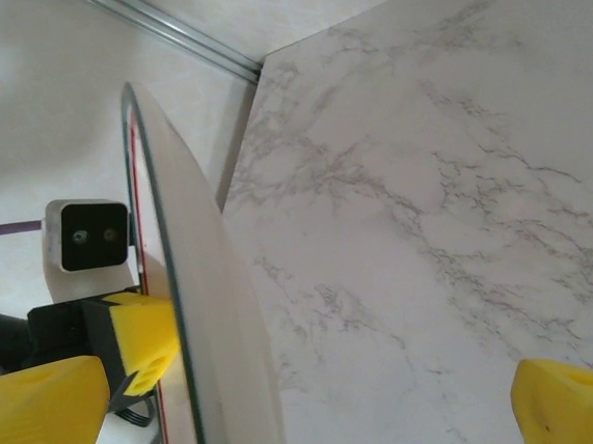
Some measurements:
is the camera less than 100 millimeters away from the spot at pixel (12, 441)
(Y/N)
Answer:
Y
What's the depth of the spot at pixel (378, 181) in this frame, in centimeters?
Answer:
39.9 centimeters
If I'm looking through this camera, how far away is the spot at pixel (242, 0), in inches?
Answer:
21.2 inches
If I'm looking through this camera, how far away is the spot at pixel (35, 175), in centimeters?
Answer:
58.9 centimeters
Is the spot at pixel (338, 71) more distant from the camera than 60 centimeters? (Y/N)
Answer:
N
